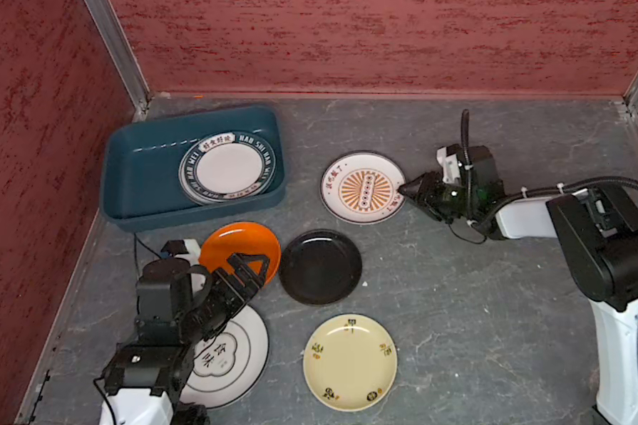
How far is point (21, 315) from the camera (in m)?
0.845
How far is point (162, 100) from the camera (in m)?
1.257
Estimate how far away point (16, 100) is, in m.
0.840
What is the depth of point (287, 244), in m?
0.982
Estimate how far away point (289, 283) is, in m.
0.924
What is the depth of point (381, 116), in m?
1.219
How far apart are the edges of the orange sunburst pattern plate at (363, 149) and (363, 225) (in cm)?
17.2
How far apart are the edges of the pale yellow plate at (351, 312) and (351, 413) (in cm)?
15.4
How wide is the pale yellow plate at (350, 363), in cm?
15.8
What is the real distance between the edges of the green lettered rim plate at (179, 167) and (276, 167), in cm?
19.7
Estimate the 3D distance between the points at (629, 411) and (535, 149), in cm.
61.7
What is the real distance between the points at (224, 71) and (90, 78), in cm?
28.9
